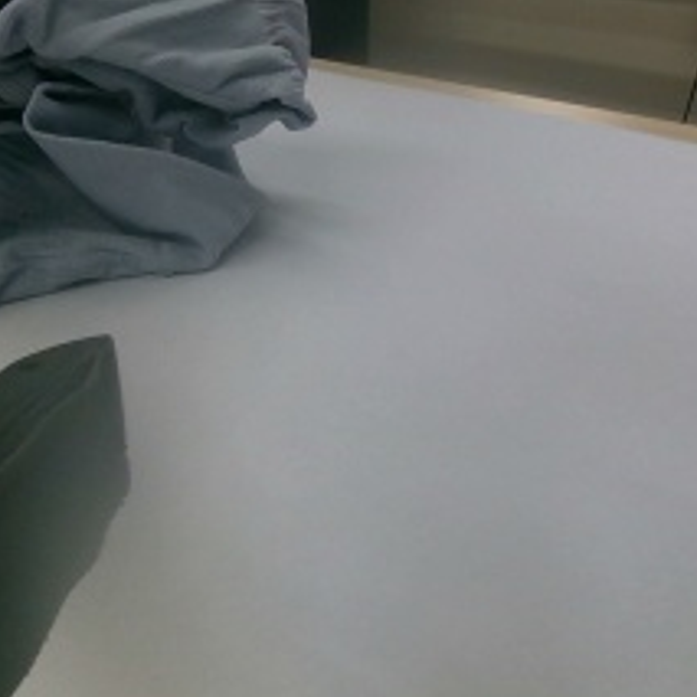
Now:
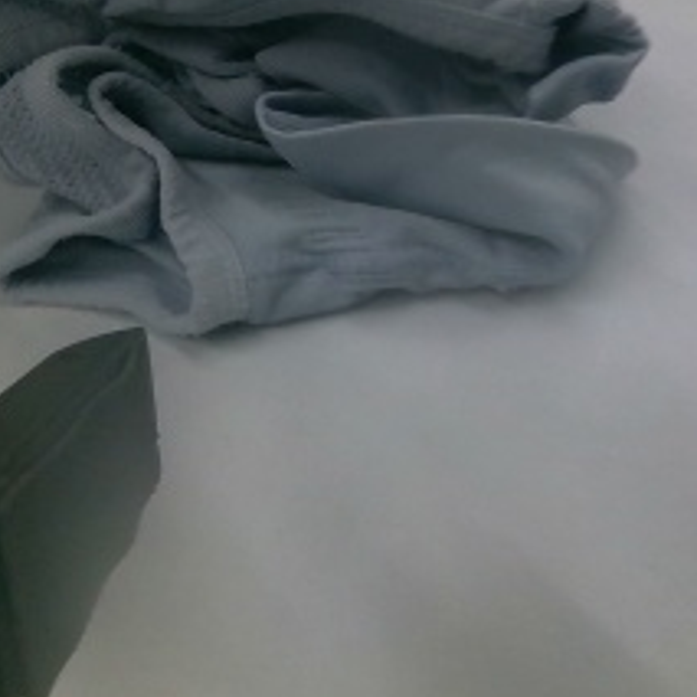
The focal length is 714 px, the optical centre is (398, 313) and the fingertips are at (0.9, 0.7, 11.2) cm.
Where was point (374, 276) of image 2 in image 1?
[72, 272]
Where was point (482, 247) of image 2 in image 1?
[149, 247]
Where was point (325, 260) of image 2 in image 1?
[34, 263]
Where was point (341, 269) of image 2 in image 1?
[47, 268]
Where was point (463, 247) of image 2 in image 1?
[135, 249]
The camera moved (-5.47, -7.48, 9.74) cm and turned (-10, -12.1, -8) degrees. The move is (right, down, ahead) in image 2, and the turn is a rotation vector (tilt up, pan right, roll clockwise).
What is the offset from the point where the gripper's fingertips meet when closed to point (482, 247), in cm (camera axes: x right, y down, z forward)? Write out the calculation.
Same point in image 1: (149, 247)
Lens distortion: small
Corrected for the turn = (149, 247) rotated by (10, 12.1, 8) degrees = (323, 101)
Parallax in x = 323 - 482 = -159 px
Pixels from centre = 323 - 398 = -75 px
Depth = (focal length * move right - pixels from centre * move ahead) / parallax = (714 * (-5.47) - (-75) * 9.74) / (-159) = (-3905.58 - (-730.5)) / (-159) = -3175.08 / (-159) = 20.0 cm
Right of the camera = (x - centre x) * depth / focal length = (482 - 398) * 20.0 / 714 = 2.4 cm
Down from the camera = (y - centre y) * depth / focal length = (247 - 313) * 20.0 / 714 = -1.8 cm
From the fingertips = (right, down, depth) - fingertips = (2.4, -1.8, 20.0) - (0.9, 0.7, 11.2) = (1.5, -2.5, 8.8) cm
Would closing now pinch that exact spot? no
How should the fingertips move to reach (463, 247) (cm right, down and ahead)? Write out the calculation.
Same point in image 1: (135, 249)
Lens distortion: small
Corrected for the turn = (135, 249) rotated by (10, 12.1, 8) degrees = (310, 101)
Parallax in x = 310 - 463 = -153 px
Pixels from centre = 310 - 398 = -88 px
Depth = (focal length * move right - pixels from centre * move ahead) / parallax = (714 * (-5.47) - (-88) * 9.74) / (-153) = (-3905.58 - (-857.12)) / (-153) = -3048.46 / (-153) = 19.9 cm
Right of the camera = (x - centre x) * depth / focal length = (463 - 398) * 19.9 / 714 = 1.8 cm
Down from the camera = (y - centre y) * depth / focal length = (247 - 313) * 19.9 / 714 = -1.8 cm
From the fingertips = (right, down, depth) - fingertips = (1.8, -1.8, 19.9) - (0.9, 0.7, 11.2) = (0.9, -2.5, 8.7) cm
Would closing now pinch that exact spot? no
